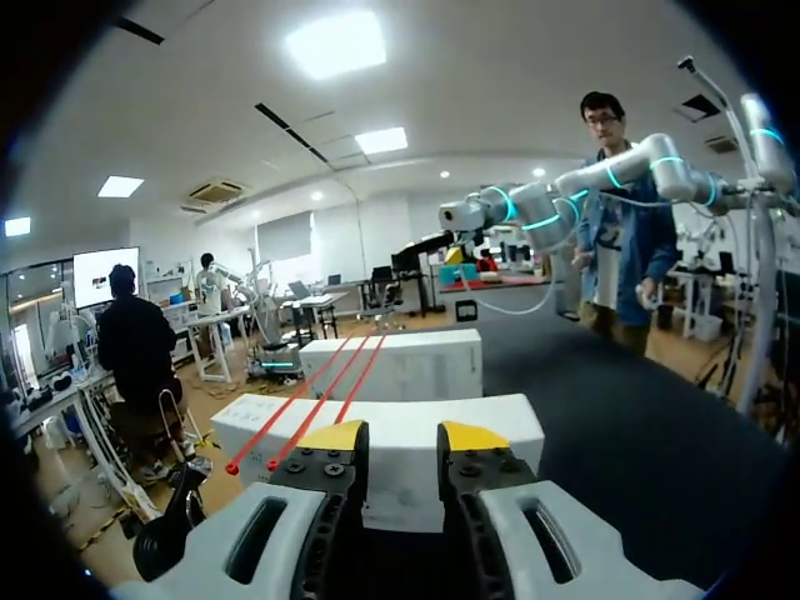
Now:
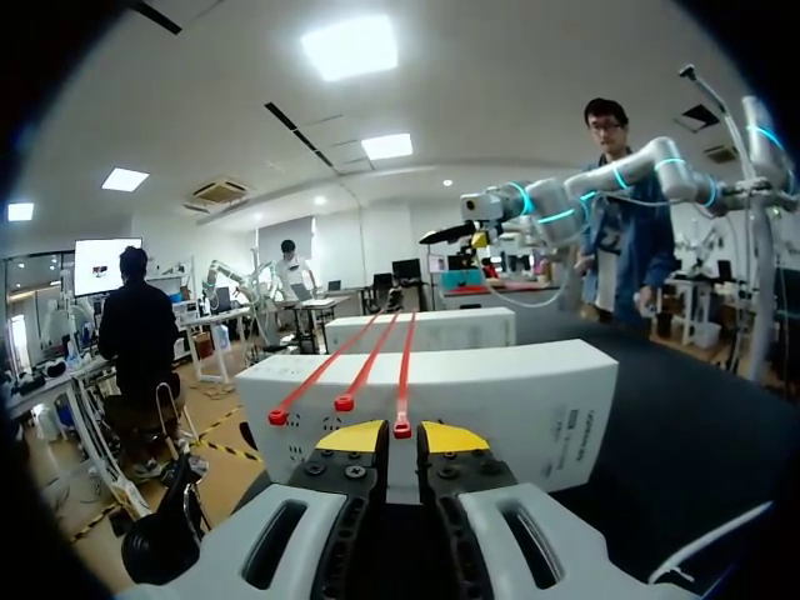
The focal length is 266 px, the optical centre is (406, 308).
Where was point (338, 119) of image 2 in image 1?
[330, 116]
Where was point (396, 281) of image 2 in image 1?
[396, 274]
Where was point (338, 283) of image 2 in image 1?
[337, 277]
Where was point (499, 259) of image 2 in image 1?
[498, 249]
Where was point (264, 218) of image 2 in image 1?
[262, 215]
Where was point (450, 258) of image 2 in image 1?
hidden
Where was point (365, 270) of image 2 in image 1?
[365, 263]
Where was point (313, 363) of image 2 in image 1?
[271, 407]
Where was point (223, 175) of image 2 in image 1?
[218, 176]
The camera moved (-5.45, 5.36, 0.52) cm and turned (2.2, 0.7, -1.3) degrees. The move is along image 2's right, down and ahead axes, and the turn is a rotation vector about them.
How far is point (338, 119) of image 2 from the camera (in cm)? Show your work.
In image 1: (330, 116)
Lens distortion: too large to triangulate
Depth by eye ≈ 213.4 cm
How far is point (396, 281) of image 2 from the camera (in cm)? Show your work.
In image 1: (396, 274)
Lens distortion: small
Without the rotation = (396, 274) rotated by (-2.2, -0.7, 1.3) degrees = (393, 284)
Parallax in x = 393 - 396 = -3 px, too small to triangulate
Depth by eye ≈ 490.0 cm
